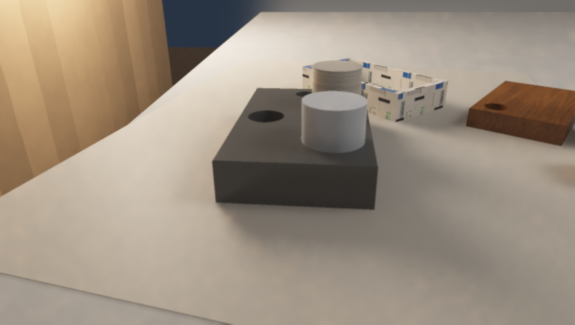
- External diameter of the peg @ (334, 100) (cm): 4.7 centimeters
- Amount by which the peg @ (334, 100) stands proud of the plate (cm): 3.1 centimeters
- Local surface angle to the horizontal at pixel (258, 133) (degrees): 0 deg
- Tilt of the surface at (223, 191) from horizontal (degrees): 90 deg
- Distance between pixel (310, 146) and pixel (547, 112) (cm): 26.0 centimeters
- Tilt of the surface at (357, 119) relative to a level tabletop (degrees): 90 deg
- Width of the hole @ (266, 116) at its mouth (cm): 3.2 centimeters
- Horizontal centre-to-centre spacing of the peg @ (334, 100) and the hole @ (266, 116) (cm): 7.7 centimeters
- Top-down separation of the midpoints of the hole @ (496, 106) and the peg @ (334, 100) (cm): 21.0 centimeters
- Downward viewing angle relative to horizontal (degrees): 25 deg
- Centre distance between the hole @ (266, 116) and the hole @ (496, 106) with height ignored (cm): 23.6 centimeters
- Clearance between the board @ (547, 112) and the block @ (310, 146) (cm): 10.4 centimeters
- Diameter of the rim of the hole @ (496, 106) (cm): 2.3 centimeters
